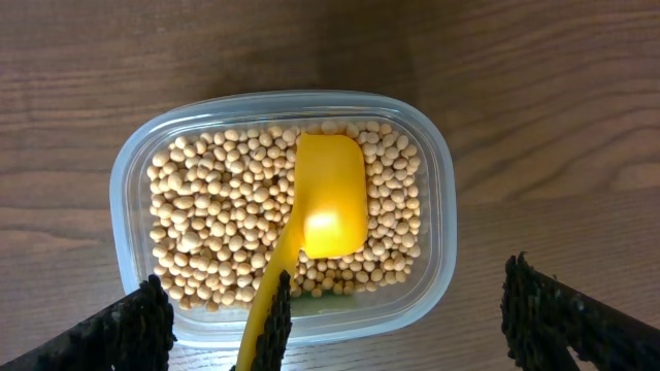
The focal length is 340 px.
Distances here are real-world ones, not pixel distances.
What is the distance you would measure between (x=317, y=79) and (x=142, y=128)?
0.112m

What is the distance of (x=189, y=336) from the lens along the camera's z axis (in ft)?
0.532

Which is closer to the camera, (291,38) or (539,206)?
(291,38)

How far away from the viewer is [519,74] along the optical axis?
0.224m

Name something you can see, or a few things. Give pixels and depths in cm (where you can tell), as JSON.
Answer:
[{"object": "yellow scoop", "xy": [330, 196], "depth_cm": 15.0}, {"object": "clear plastic tub", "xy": [438, 206]}, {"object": "soybeans", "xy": [207, 206], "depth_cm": 16.1}]

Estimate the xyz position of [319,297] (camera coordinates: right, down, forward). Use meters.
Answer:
(-0.004, 0.060, 0.177)

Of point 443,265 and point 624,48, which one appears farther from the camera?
point 624,48

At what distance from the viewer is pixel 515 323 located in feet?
0.277

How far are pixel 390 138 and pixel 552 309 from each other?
0.104 meters

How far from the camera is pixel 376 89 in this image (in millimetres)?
219

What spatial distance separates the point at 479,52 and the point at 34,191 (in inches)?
12.00

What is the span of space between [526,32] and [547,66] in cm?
2.7

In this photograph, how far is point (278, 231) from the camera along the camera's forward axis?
6.74 inches

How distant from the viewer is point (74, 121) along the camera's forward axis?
0.693ft

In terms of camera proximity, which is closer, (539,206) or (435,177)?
(435,177)

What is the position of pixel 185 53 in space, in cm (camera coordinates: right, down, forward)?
(-9.0, -8.3, 21.1)

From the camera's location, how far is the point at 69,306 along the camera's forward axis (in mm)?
224

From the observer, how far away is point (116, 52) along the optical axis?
20.8cm
